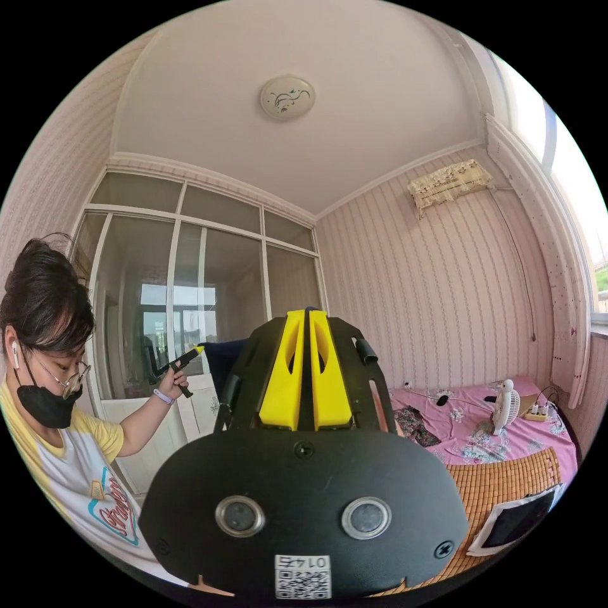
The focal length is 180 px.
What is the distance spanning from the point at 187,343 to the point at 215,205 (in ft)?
5.309

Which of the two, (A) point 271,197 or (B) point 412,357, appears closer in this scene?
(B) point 412,357

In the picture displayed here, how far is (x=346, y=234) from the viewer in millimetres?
2486

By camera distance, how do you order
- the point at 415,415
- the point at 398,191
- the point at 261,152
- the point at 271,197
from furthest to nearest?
the point at 271,197, the point at 398,191, the point at 261,152, the point at 415,415

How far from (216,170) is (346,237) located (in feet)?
6.616

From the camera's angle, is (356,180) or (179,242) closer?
(179,242)

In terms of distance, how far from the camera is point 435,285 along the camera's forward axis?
5.501 feet

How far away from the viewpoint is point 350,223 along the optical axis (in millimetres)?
2437

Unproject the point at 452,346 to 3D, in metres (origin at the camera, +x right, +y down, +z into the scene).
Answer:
(1.638, 0.395, 1.529)

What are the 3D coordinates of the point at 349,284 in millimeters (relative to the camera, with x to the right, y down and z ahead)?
(671, -366, 2474)

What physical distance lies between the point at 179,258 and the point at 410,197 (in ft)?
9.069

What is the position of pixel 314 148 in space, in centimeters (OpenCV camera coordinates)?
(13.2, -180.6, 152.0)

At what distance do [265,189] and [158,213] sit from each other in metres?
1.450

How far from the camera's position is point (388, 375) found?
6.640 feet

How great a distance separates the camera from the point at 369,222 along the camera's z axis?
2.216m

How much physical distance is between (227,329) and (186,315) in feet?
1.453

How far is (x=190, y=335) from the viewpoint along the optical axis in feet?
4.911

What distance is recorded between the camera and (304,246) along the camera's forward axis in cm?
272.0

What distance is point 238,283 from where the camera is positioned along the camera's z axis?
6.383 feet

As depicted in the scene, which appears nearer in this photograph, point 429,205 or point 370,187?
point 429,205

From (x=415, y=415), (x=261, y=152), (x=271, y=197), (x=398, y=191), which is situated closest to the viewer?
(x=415, y=415)

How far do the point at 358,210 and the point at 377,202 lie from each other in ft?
1.063

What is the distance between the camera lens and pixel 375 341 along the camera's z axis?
2190 mm
